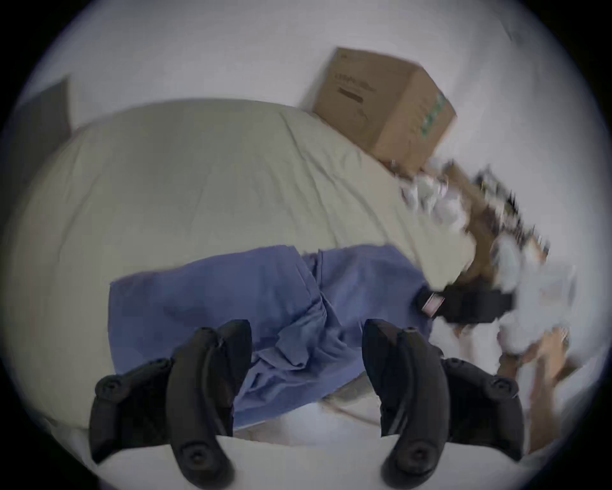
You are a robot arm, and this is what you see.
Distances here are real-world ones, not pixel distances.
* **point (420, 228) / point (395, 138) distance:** 19.2 in
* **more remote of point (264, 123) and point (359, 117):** Point (359, 117)
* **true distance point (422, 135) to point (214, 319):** 42.9 in
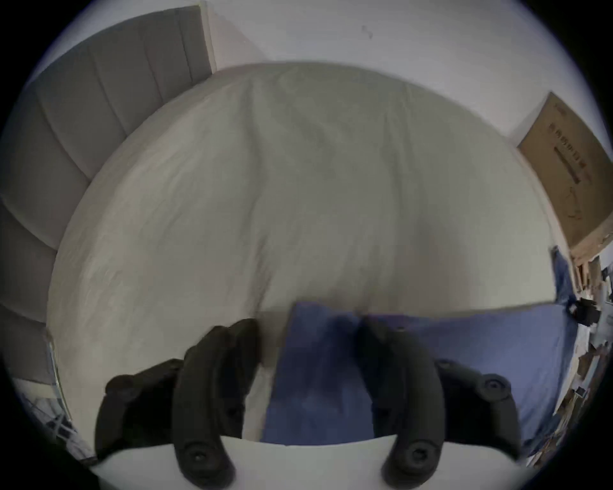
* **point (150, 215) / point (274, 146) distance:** 5.6 in
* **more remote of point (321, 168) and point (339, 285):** Point (321, 168)
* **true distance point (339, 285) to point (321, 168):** 4.1 in
